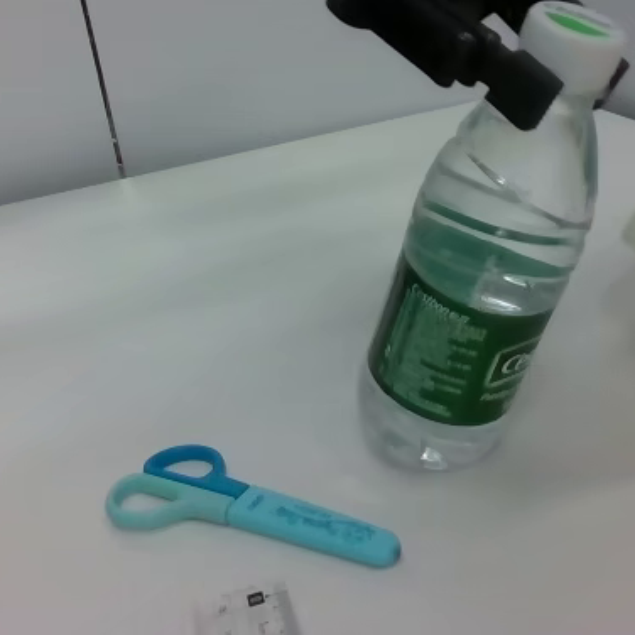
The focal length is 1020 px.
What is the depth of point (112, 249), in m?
0.68
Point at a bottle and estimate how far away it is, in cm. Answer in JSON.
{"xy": [502, 217], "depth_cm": 33.3}
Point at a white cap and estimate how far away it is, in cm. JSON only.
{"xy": [573, 39], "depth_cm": 31.6}
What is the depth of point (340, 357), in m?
0.50
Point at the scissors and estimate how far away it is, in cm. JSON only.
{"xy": [217, 499], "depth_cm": 38.7}
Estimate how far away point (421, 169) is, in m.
0.76
